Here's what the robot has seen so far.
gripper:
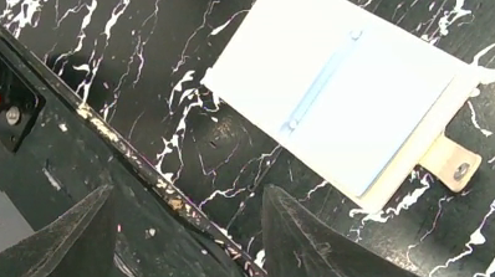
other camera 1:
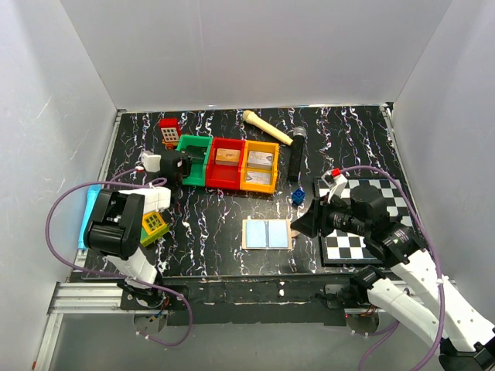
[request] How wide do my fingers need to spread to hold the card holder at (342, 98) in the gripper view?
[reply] 4.1 in
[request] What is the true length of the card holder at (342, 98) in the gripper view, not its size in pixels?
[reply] 7.3 in
